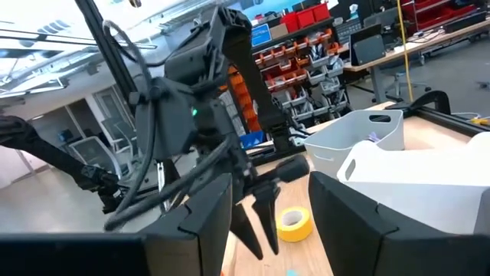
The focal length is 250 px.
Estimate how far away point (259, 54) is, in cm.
228.2
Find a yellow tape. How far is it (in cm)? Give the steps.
Pixel: (295, 225)
Edge pixels: (293, 207), (296, 241)
Size in the image = √((296 − 293)² + (241 − 207)²) = 34 px
True size ≈ 6.0 cm
Distance from the camera = focal length × true size / size in the image = 250 × 6.0 / 34 = 44.1 cm
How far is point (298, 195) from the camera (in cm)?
52.2
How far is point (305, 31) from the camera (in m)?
2.09
